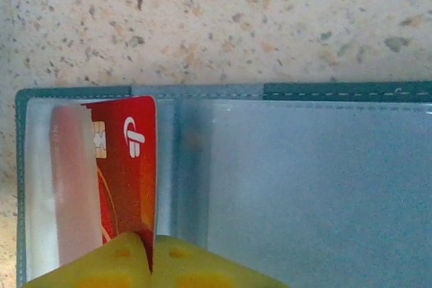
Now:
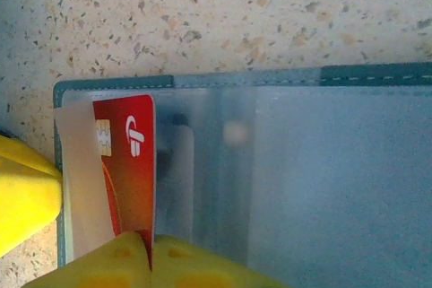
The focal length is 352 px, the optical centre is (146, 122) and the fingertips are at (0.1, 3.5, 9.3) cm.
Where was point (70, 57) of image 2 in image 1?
[27, 59]
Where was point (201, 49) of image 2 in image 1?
[144, 54]
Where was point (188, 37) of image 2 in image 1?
[133, 42]
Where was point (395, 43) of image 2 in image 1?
[304, 52]
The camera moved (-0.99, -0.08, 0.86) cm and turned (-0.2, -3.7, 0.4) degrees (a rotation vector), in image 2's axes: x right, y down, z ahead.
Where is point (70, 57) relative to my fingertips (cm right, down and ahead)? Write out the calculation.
Same point in image 1: (27, 59)
Lens distortion: small
Corrected for the turn = (27, 59) rotated by (0.2, 3.7, -0.4) degrees = (51, 60)
Parallax in x = 51 − 70 = -19 px
Pixels from centre = 51 − 146 = -95 px
Depth = (focal length × move right − pixels from centre × move ahead) / parallax = (352 × (-0.99) − (-95) × 0.86) / (-19) = (-348.48 − (-81.7)) / (-19) = -266.78 / (-19) = 14.0 cm
Right of the camera = (x − centre x) × depth / focal length = (70 − 146) × 14.0 / 352 = -3.0 cm
Down from the camera = (y − centre y) × depth / focal length = (57 − 122) × 14.0 / 352 = -2.6 cm
From the fingertips = (right, down, depth) − fingertips = (-3.0, -2.6, 14.0) − (0.1, 3.5, 9.3) = (-3.1, -6.1, 4.7) cm
If I closed now, would that point be between the fingertips? no
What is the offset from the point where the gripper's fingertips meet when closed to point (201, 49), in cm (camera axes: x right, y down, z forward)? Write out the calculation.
Same point in image 1: (144, 54)
Lens distortion: small
Corrected for the turn = (144, 54) rotated by (0.2, 3.7, -0.4) degrees = (166, 53)
Parallax in x = 166 − 201 = -35 px
Pixels from centre = 166 − 146 = 20 px
Depth = (focal length × move right − pixels from centre × move ahead) / parallax = (352 × (-0.99) − 20 × 0.86) / (-35) = (-348.48 − 17.2) / (-35) = -365.68 / (-35) = 10.4 cm
Right of the camera = (x − centre x) × depth / focal length = (201 − 146) × 10.4 / 352 = 1.6 cm
Down from the camera = (y − centre y) × depth / focal length = (49 − 122) × 10.4 / 352 = -2.2 cm
From the fingertips = (right, down, depth) − fingertips = (1.6, -2.2, 10.4) − (0.1, 3.5, 9.3) = (1.5, -5.7, 1.1) cm
If I closed now, would that point be between the fingertips? no
